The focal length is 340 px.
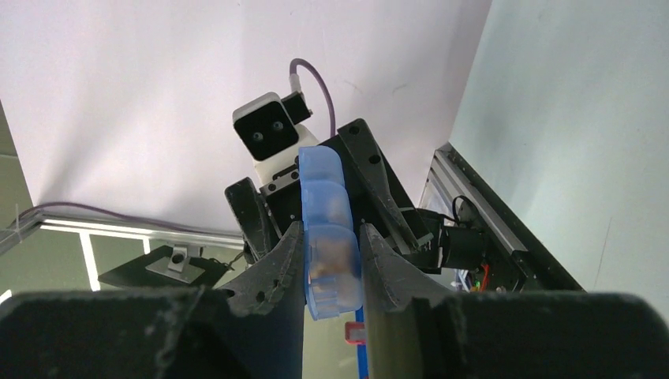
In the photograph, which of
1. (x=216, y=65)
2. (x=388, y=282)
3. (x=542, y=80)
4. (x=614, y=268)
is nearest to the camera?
(x=388, y=282)

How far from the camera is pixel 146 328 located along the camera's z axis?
0.032 meters

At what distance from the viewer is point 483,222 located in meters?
0.512

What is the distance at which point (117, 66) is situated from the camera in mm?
665

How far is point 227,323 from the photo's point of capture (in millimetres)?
44

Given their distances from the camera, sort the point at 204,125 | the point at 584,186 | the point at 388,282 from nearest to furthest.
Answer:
the point at 388,282 → the point at 584,186 → the point at 204,125

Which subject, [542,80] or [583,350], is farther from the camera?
[542,80]

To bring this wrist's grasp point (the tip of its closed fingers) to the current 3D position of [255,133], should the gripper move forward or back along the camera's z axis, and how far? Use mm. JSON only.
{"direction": "forward", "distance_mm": 119}

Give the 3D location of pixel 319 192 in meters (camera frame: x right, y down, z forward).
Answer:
(-0.009, 0.001, 0.160)

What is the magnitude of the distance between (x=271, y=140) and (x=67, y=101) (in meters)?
0.673

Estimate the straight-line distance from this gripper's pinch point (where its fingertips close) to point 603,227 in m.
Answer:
0.296

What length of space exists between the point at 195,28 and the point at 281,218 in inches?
21.56

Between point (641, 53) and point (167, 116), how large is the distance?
0.757m

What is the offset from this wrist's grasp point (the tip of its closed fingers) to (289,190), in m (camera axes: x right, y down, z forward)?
(-0.036, -0.017, 0.112)

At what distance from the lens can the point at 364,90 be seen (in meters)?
0.701

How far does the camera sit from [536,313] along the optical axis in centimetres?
3.3

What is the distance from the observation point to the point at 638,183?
28.3 cm

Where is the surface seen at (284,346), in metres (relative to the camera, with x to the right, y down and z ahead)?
(-0.012, 0.034, 0.075)

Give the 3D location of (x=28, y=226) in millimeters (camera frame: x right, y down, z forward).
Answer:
(-706, 81, 768)

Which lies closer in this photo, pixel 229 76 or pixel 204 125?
pixel 229 76

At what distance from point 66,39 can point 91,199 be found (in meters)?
0.360

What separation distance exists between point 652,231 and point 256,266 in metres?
0.323

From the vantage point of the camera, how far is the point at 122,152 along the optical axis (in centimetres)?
75.3

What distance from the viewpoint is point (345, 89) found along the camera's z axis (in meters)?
0.699

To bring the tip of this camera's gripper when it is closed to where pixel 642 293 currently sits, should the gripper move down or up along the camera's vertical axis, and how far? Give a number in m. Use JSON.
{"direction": "down", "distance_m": 0.065}

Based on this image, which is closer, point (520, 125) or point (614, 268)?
point (614, 268)

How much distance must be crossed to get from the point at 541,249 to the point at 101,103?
0.830 metres
